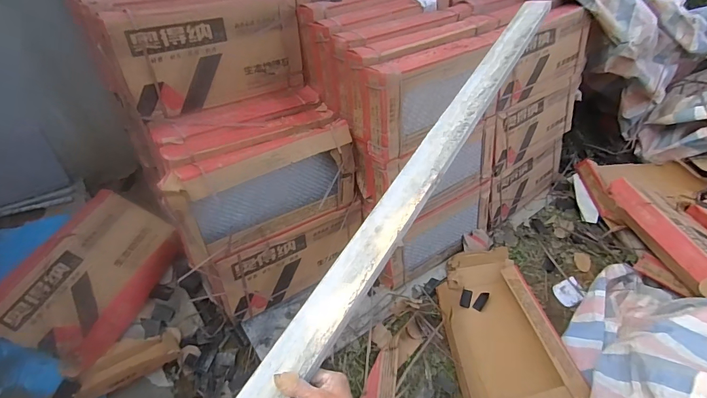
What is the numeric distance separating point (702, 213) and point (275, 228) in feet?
6.15

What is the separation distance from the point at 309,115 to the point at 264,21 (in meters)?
0.34

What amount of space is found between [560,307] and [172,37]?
1.79 meters

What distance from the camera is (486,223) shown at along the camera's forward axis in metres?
1.77

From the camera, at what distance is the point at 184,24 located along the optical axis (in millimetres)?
1113

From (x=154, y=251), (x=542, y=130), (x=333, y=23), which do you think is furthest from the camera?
(x=542, y=130)

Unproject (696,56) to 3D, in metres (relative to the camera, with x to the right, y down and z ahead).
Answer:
(1.754, -0.729, 1.901)

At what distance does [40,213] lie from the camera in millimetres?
1505

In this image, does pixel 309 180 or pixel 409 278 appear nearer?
pixel 309 180

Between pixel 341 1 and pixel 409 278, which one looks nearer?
pixel 341 1

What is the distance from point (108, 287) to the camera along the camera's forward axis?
1362mm

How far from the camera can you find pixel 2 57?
1.30 meters

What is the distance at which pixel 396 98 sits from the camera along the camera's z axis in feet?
3.81

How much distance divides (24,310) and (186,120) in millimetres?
843

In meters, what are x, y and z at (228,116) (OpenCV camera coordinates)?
(-0.442, -0.290, 1.310)

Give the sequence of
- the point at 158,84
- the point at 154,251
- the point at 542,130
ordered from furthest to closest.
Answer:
1. the point at 542,130
2. the point at 154,251
3. the point at 158,84

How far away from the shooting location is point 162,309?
4.540 feet

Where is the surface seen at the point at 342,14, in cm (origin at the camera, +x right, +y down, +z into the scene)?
(-4.0, -63.9, 128.8)

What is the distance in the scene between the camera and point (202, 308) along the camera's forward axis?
141.3 centimetres

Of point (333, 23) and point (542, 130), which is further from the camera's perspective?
point (542, 130)

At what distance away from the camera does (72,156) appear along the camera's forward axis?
160.3 centimetres

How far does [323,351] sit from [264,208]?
0.82 metres

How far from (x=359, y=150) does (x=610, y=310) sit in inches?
48.24
